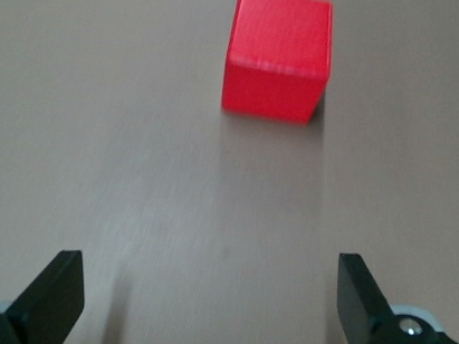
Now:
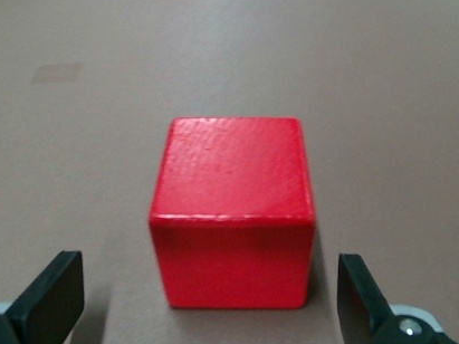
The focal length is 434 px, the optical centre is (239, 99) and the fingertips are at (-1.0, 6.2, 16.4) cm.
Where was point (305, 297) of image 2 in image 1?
[310, 118]
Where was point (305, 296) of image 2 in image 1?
[310, 117]
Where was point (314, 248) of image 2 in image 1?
[322, 92]
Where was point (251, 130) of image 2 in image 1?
[297, 5]
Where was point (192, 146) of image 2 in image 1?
[255, 11]
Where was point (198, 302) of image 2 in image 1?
[241, 108]
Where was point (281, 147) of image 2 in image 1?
[315, 22]
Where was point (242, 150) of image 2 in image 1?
[289, 19]
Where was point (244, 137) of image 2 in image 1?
[290, 10]
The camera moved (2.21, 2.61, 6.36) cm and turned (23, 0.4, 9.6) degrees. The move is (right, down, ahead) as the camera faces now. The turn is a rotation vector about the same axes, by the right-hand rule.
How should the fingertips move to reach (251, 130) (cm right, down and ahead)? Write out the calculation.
In image 1: (297, 5)
Lens distortion: small
With the camera's turn undone = (297, 5) rotated by (-23, -0.4, -9.6) degrees = (292, 173)
Disparity in y = 173 − 130 = 43 px
Pixels from centre = 173 − 99 = 74 px
Depth = (focal length × move down − pixels from centre × move ahead) ÷ disparity = (434 × 2.61 − 74 × 6.36) ÷ 43 = (1132.74 − 470.64) ÷ 43 = 662.1 ÷ 43 = 15.4 cm
Right of the camera = (x − centre x) × depth ÷ focal length = (251 − 239) × 15.4 ÷ 434 = 0.4 cm
Down from the camera = (y − centre y) × depth ÷ focal length = (130 − 99) × 15.4 ÷ 434 = 1.1 cm
Offset = (right, down, depth) − fingertips = (0.4, 1.1, 15.4) − (-1.0, 6.2, 16.4) = (1.4, -5.1, -1.0) cm
Would the fingertips close on that exact spot? no
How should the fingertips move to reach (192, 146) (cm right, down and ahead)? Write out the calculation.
In image 1: (255, 11)
Lens distortion: small
With the camera's turn undone = (255, 11) rotated by (-23, -0.4, -9.6) degrees = (252, 186)
Disparity in x = 252 − 192 = 60 px
Pixels from centre = 252 − 239 = 13 px
Depth = (focal length × move right − pixels from centre × move ahead) ÷ disparity = (434 × 2.21 − 13 × 6.36) ÷ 60 = (959.14 − 82.68) ÷ 60 = 876.46 ÷ 60 = 14.6 cm
Right of the camera = (x − centre x) × depth ÷ focal length = (192 − 239) × 14.6 ÷ 434 = -1.6 cm
Down from the camera = (y − centre y) × depth ÷ focal length = (146 − 99) × 14.6 ÷ 434 = 1.6 cm
Offset = (right, down, depth) − fingertips = (-1.6, 1.6, 14.6) − (-1.0, 6.2, 16.4) = (-0.6, -4.6, -1.8) cm
Would the fingertips close on that exact spot? no
